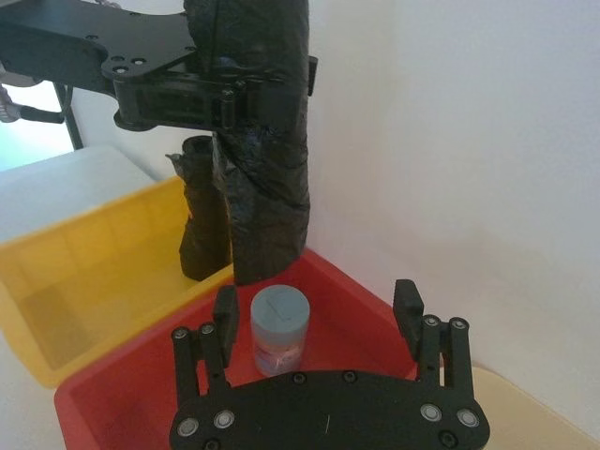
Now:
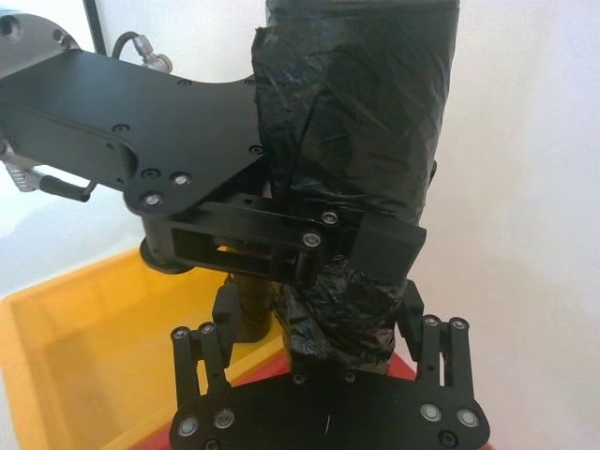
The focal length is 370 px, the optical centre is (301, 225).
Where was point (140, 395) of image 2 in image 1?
[117, 329]
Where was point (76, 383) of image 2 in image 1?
[57, 325]
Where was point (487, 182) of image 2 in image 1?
[377, 102]
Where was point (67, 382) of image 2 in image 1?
[48, 325]
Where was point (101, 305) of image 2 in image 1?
[73, 260]
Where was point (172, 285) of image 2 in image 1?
[138, 241]
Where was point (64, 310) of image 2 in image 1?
[38, 265]
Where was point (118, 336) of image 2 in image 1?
[91, 286]
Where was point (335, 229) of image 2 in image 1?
[244, 91]
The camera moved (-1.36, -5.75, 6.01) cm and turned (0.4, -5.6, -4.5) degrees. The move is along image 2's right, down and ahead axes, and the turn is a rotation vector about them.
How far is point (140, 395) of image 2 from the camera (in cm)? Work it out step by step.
Same point in image 1: (117, 329)
Lens distortion: small
Corrected for the turn = (117, 329) rotated by (-0.4, 5.6, 4.5) degrees = (153, 314)
Disparity in y = 314 - 395 = -81 px
Pixels from centre = 314 - 225 = 89 px
Depth = (focal length * move down - pixels from centre * move ahead) / disparity = (370 * (-5.75) - 89 * 6.01) / (-81) = (-2127.5 - 534.89) / (-81) = -2662.39 / (-81) = 32.9 cm
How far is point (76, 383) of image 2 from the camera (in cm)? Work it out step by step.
Same point in image 1: (57, 325)
Lens distortion: small
Corrected for the turn = (57, 325) rotated by (-0.4, 5.6, 4.5) degrees = (99, 305)
Disparity in y = 305 - 383 = -78 px
Pixels from centre = 305 - 225 = 80 px
Depth = (focal length * move down - pixels from centre * move ahead) / disparity = (370 * (-5.75) - 80 * 6.01) / (-78) = (-2127.5 - 480.8) / (-78) = -2608.3 / (-78) = 33.4 cm
